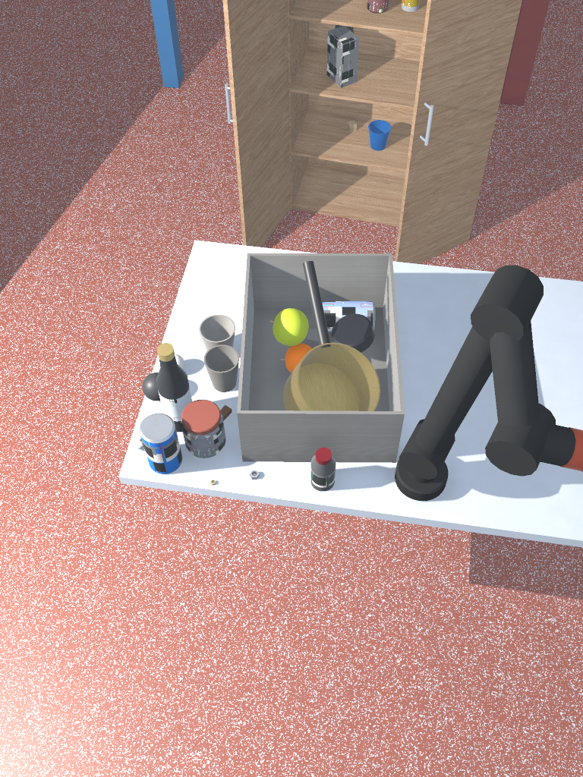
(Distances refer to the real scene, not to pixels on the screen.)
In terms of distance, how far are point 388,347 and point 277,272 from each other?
283mm

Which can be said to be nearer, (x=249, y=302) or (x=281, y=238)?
(x=249, y=302)

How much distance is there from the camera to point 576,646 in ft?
7.235

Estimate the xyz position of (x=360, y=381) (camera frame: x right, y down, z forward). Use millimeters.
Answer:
(140, -15, 1666)

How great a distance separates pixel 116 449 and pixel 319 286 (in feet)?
3.544

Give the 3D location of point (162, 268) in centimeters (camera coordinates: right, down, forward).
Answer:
(-47.4, -43.8, 302.8)

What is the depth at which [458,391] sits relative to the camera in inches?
50.62

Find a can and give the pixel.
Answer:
[354,331]

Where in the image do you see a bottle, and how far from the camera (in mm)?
(172,385), 1543 mm

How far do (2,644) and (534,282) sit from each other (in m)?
1.772

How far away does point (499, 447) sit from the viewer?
115.2 cm

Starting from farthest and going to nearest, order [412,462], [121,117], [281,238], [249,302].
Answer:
1. [121,117]
2. [281,238]
3. [249,302]
4. [412,462]

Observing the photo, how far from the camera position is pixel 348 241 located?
3.098 meters

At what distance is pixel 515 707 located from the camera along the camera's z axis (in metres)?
2.116

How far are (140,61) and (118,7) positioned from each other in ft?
1.599

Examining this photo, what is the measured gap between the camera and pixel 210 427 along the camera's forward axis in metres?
1.553

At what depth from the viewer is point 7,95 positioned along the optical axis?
11.977 feet

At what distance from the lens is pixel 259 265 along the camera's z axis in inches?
68.42

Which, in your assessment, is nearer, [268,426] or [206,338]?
[268,426]
